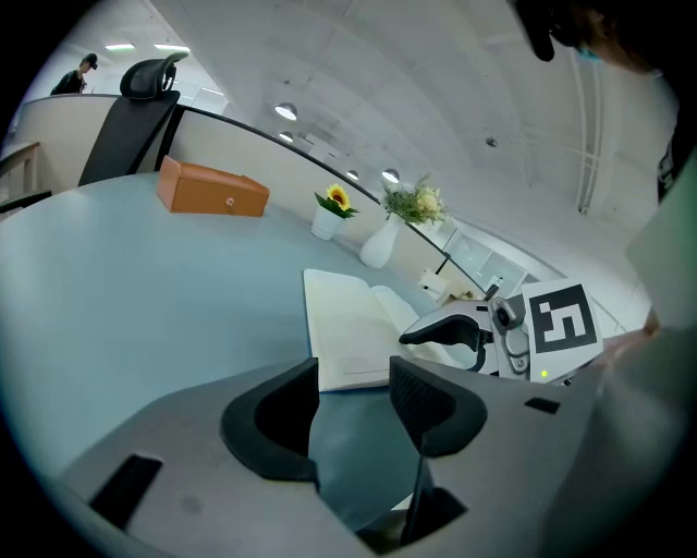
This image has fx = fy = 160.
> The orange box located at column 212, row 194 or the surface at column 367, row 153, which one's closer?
the orange box located at column 212, row 194
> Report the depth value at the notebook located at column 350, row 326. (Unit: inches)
8.3 inches
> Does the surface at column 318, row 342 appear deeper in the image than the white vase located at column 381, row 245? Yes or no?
no
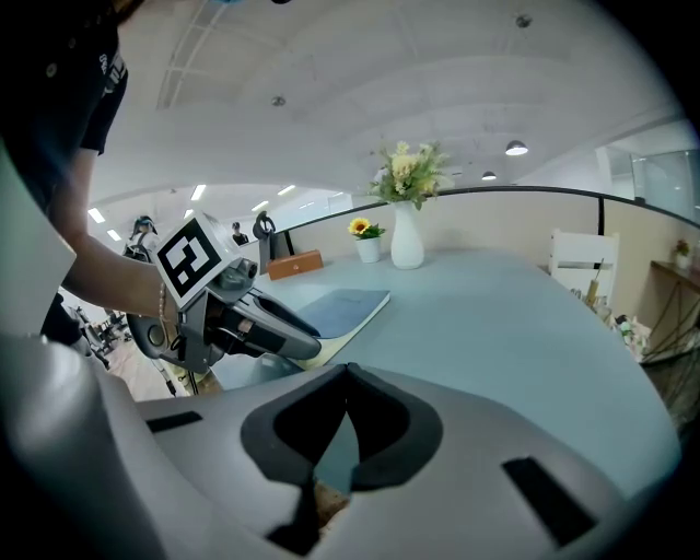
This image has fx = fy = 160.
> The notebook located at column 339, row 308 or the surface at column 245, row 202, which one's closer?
the notebook located at column 339, row 308
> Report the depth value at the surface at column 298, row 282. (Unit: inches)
22.5 inches
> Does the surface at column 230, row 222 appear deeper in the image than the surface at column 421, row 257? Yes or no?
yes
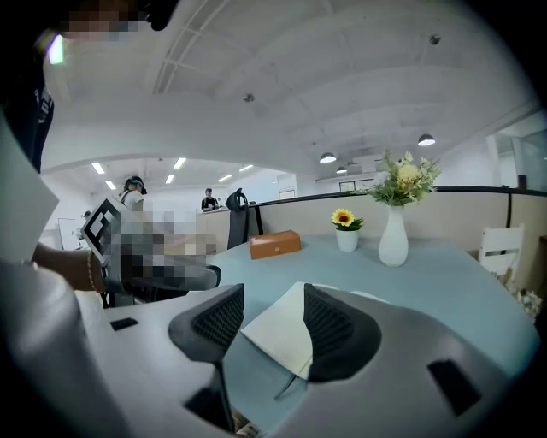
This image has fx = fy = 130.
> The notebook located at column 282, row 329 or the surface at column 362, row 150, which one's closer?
the notebook located at column 282, row 329
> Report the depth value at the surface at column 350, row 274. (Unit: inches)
14.1 inches
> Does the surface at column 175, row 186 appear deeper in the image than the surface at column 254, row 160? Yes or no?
yes
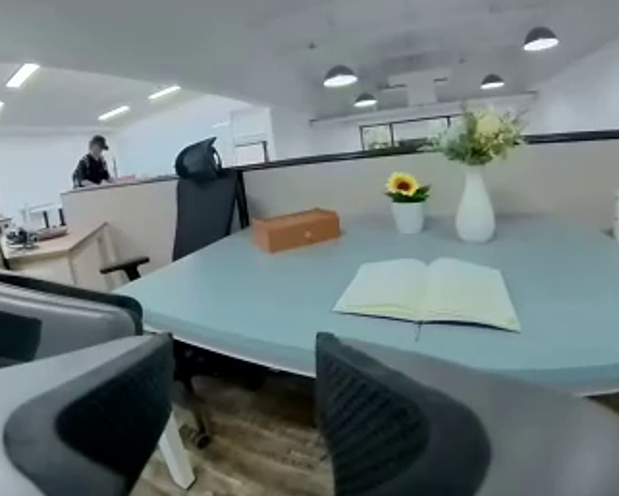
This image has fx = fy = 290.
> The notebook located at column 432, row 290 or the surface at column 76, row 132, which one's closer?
the notebook located at column 432, row 290
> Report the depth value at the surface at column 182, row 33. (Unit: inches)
103.0 inches
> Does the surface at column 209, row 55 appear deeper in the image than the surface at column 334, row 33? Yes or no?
no
